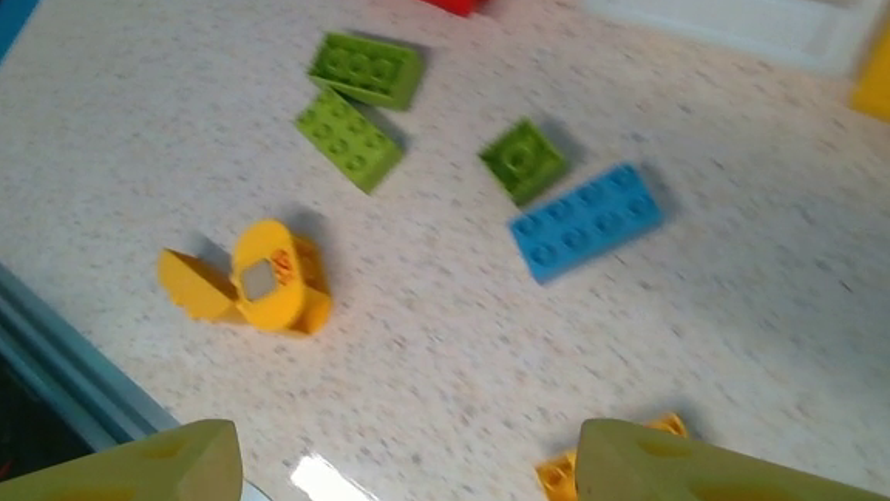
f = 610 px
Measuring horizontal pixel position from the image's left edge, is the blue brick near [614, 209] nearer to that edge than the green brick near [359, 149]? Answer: no
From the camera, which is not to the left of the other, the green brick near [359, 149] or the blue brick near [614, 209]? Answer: the blue brick
